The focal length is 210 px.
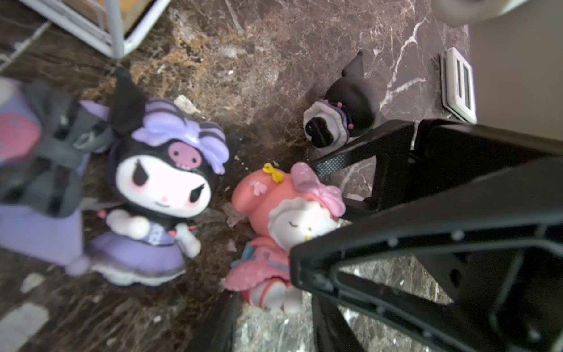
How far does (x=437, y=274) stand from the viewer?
104 mm

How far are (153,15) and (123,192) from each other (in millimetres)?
78

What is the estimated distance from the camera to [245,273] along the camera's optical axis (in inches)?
3.33

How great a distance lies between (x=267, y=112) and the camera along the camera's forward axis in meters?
0.127

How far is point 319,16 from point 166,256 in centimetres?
18.1

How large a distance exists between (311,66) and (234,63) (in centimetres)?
6.0

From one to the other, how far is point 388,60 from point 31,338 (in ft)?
0.942

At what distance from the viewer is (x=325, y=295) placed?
7.0 centimetres

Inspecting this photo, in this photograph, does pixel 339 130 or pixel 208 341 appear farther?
pixel 339 130

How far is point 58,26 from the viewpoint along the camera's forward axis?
78 mm

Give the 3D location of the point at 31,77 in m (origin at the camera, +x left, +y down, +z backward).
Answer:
(0.091, -0.034, -0.073)

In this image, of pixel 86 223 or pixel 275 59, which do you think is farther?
pixel 275 59

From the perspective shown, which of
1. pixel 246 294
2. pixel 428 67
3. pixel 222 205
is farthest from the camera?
pixel 428 67

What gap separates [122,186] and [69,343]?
0.061 m

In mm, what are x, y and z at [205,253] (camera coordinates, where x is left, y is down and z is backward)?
(37, 35, -100)

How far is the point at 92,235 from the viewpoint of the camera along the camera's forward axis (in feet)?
0.256

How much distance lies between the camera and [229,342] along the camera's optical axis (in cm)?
6.2

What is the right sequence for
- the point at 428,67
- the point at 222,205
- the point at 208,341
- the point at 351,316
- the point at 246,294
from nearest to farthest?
the point at 208,341, the point at 246,294, the point at 222,205, the point at 351,316, the point at 428,67

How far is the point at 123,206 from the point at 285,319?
0.103 meters

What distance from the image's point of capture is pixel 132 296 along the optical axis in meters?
0.083

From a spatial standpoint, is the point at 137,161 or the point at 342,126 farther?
the point at 342,126

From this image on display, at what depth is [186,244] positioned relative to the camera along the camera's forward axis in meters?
0.080

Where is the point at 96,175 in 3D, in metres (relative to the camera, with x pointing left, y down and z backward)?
(0.073, 0.000, -0.080)
